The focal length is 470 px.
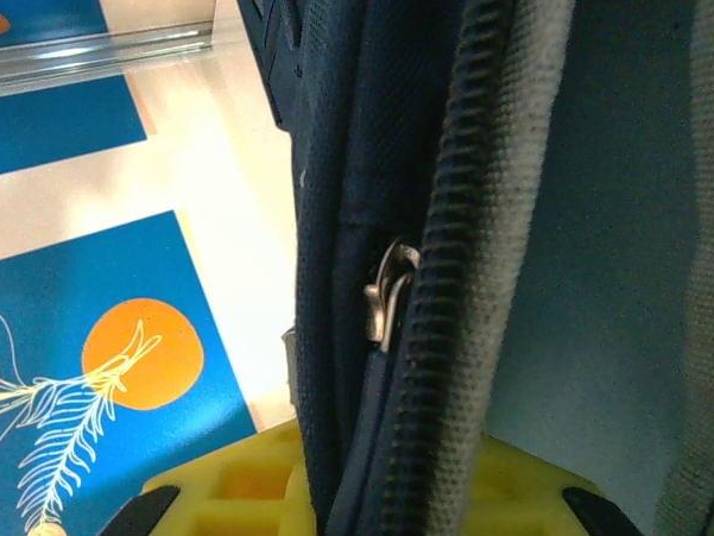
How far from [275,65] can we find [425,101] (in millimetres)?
235

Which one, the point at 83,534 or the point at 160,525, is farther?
the point at 83,534

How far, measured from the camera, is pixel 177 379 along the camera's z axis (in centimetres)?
69.5

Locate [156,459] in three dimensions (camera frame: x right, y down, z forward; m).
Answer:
(-0.293, 0.279, 0.680)

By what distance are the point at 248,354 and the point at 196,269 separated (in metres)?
0.155

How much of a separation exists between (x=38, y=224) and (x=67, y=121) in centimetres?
14.8

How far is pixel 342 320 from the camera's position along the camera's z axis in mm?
61

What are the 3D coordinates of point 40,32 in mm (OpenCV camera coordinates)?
(-399, -297, 590)

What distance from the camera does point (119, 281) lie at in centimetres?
67.1

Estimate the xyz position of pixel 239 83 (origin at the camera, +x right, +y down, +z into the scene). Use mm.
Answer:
(-156, -245, 621)

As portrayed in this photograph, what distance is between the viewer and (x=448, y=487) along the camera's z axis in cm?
5.1

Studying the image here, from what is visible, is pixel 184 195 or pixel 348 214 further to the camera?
pixel 184 195

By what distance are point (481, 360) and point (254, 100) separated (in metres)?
0.591

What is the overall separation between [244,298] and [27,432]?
1.089 feet

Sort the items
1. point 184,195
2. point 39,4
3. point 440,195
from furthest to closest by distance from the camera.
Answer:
point 184,195, point 39,4, point 440,195

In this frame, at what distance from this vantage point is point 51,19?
57.2cm

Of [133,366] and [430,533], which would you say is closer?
[430,533]

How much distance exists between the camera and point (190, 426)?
27.53 inches

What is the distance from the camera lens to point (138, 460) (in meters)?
0.672

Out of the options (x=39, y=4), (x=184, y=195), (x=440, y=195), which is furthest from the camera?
(x=184, y=195)

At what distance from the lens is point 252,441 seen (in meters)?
0.078

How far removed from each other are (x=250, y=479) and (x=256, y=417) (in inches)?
27.79

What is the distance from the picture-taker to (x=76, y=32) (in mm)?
612
